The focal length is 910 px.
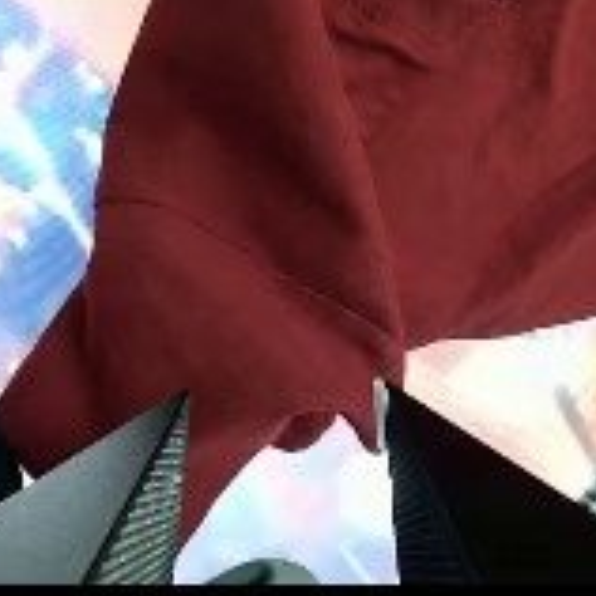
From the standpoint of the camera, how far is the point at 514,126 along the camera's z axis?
35.6 centimetres

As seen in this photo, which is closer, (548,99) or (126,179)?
(126,179)

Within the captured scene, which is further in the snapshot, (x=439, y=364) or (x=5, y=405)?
(x=439, y=364)

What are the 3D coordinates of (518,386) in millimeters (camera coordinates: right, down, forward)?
(97, 39, 400)

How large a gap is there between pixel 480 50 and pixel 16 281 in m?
0.189

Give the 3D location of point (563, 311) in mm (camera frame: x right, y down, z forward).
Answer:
(115, 6, 395)

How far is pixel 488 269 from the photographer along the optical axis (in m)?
0.367

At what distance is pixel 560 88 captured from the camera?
0.359 m

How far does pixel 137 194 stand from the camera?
259mm

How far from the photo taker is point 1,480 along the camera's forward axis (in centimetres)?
26.4

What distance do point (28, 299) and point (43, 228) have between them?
0.023 m

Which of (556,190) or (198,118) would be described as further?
(556,190)

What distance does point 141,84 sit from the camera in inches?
10.34

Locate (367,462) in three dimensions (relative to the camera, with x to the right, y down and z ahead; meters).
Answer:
(0.028, 0.065, 0.362)

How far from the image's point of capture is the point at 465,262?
0.364 m

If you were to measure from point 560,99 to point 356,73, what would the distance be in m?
0.092

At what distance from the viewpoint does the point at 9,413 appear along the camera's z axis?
0.854 feet

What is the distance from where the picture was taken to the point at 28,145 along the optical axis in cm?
27.1

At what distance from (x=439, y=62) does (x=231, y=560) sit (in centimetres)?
20.2

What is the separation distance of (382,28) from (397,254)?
0.085m

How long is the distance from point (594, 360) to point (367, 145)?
161 millimetres
